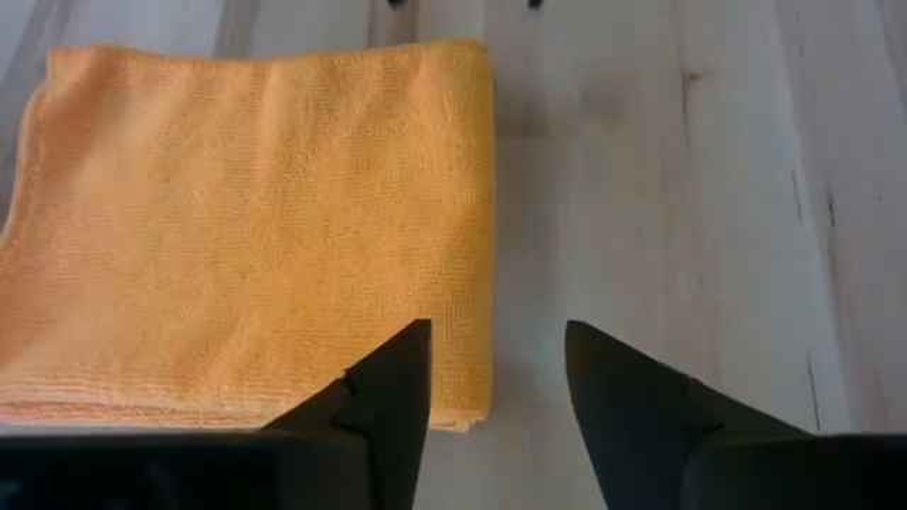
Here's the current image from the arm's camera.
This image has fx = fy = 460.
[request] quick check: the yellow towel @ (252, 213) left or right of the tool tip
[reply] left
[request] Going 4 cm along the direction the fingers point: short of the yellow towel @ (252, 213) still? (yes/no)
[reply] yes
